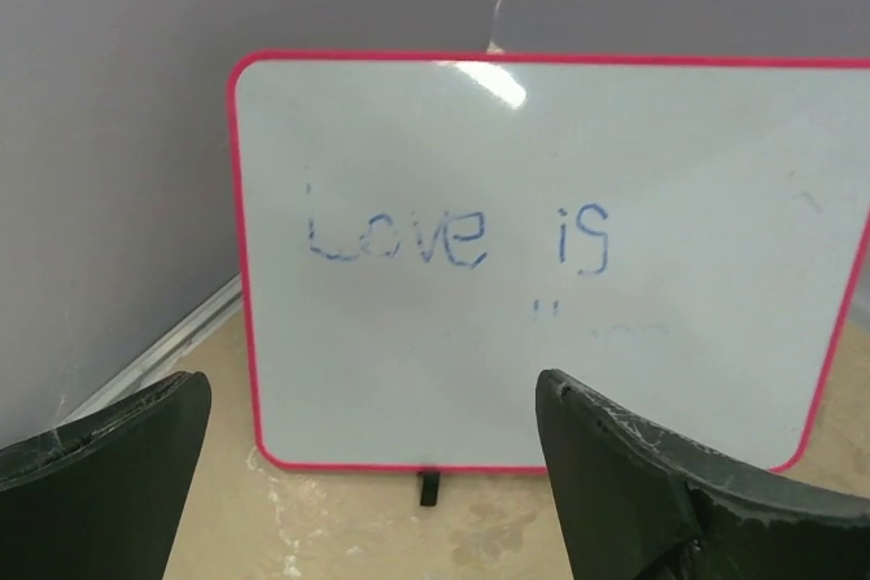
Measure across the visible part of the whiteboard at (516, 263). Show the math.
Physical size ≈ 41.3 cm
Endpoints: (242, 260), (859, 267)
Size in pixels = √((859 - 242)² + (267 - 260)²) = 617 px
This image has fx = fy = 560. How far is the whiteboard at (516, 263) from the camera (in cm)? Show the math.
Distance = focal length · physical size / size in pixels = 560 · 41.3 / 617 = 37.5 cm
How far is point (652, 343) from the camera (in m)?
0.390
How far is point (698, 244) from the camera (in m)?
0.366
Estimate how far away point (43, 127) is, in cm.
30.1
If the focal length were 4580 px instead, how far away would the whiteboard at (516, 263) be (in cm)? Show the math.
Distance = focal length · physical size / size in pixels = 4580 · 41.3 / 617 = 306.6 cm
